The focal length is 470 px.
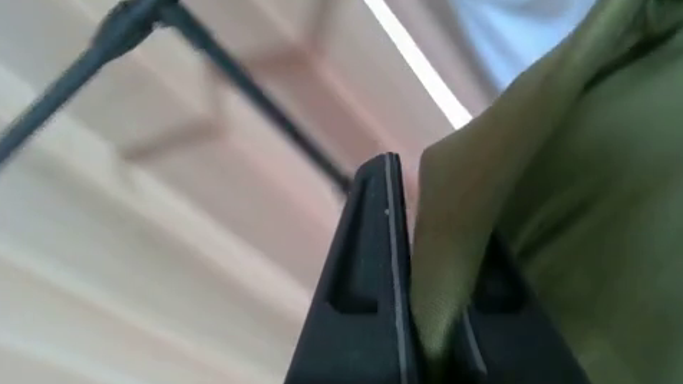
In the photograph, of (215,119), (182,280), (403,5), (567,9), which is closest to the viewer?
(567,9)

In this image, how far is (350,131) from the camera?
770 mm

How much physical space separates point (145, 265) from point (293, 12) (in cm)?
50.3

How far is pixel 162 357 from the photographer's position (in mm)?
973

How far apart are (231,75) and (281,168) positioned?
330mm

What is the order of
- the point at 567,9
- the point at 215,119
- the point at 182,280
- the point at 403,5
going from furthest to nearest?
1. the point at 182,280
2. the point at 215,119
3. the point at 403,5
4. the point at 567,9

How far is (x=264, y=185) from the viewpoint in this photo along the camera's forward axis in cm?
78.6

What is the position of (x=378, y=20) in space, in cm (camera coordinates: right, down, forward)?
(4.8, -22.5, 61.7)

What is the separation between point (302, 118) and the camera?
2.340 feet

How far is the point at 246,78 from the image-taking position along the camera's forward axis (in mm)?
476

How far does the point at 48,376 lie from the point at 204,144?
617 mm

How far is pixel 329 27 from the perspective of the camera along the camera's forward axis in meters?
0.648

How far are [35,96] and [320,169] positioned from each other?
0.371 m

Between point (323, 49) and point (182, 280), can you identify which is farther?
point (182, 280)

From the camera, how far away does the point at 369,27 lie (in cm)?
62.7

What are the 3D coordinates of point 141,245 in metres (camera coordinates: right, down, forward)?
(-0.340, 0.091, 0.825)

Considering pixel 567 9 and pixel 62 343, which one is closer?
pixel 567 9

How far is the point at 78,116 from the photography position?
0.627 m

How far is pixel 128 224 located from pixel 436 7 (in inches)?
23.30

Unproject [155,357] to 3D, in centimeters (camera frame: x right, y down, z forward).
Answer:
(-37.2, 33.3, 96.9)

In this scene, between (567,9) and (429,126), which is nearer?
(567,9)

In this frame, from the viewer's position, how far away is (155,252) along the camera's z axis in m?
0.842

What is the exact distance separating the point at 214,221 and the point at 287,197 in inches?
5.08
